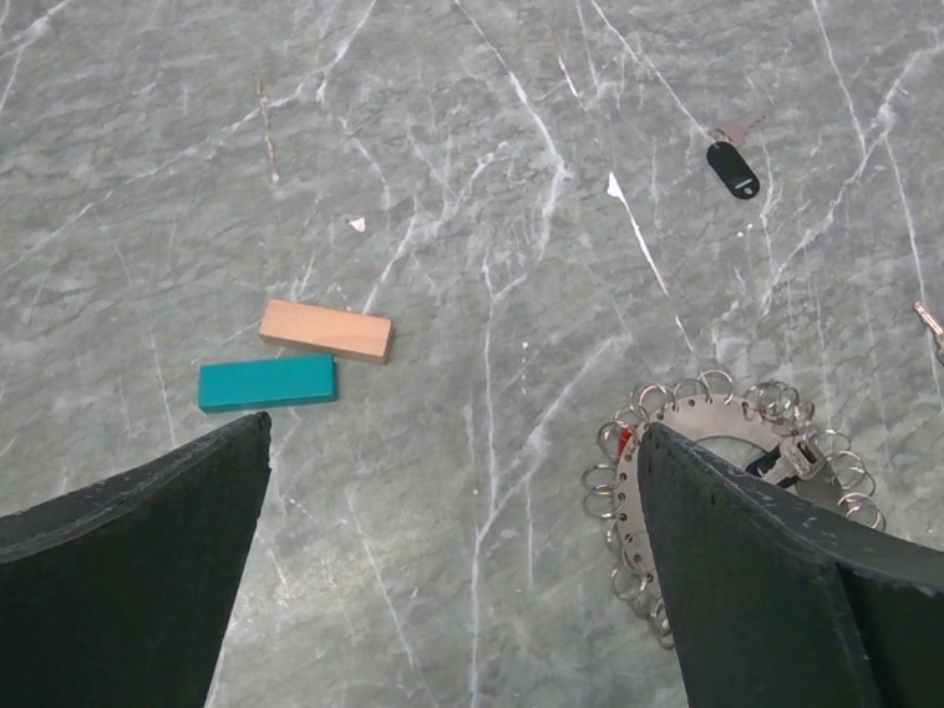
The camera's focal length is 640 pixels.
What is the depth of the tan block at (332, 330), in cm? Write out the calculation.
Actual span ≈ 7.7 cm
Endpoints: (263, 318), (391, 341)
Apparent span = √((391 - 263)² + (341 - 318)²) = 130 px
Depth = focal length × actual span / apparent span = 640 × 7.7 / 130 = 37.9 cm
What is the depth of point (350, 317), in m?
0.380
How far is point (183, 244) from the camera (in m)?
0.407
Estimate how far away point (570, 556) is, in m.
0.351
